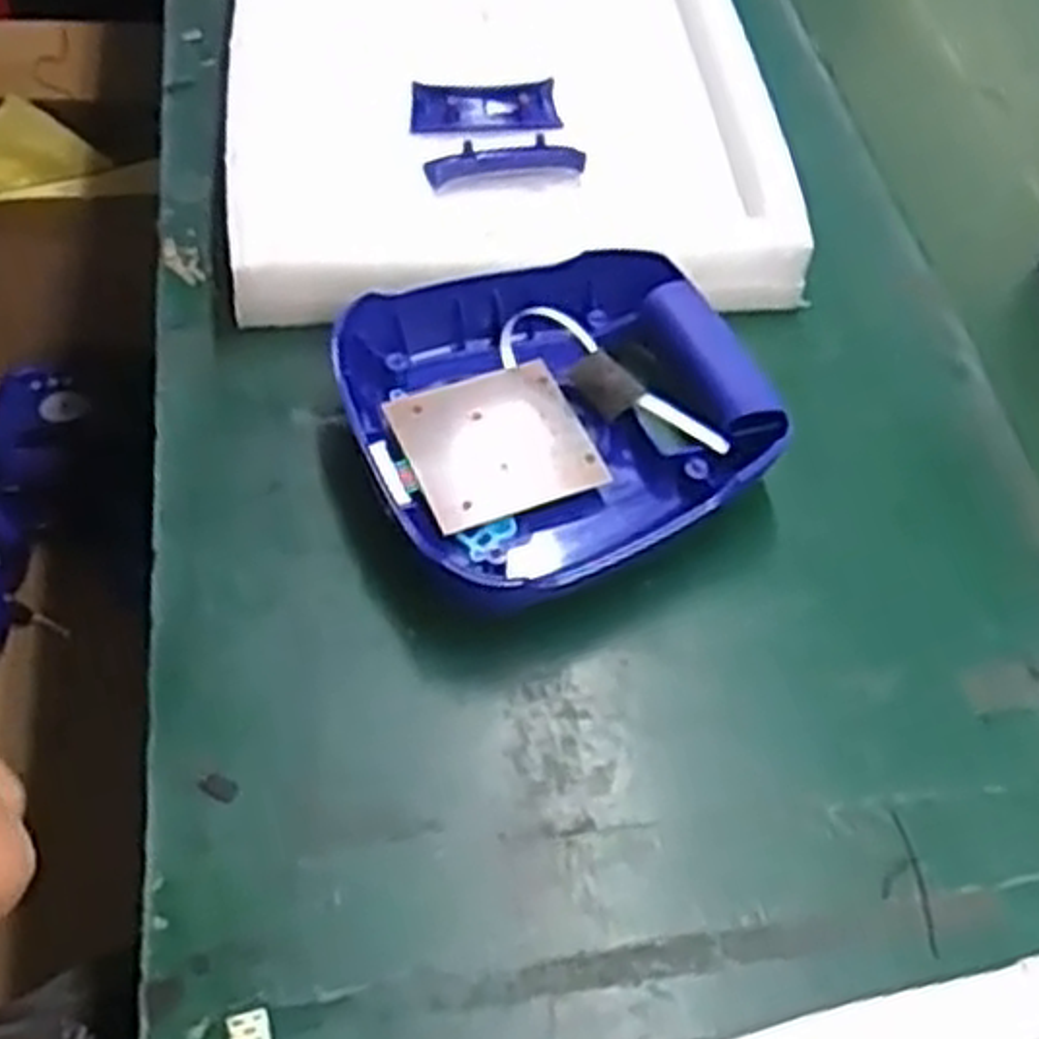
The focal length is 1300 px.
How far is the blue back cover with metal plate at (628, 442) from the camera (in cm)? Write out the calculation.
Opposite edges: (378, 489), (724, 318)
Real size ≈ 17.3 cm
Size in pixels = √((724 − 378)² + (489 − 318)²) = 386 px
Distance = focal length × real size ÷ size in pixels = 1300 × 17.3 ÷ 386 = 58.3 cm
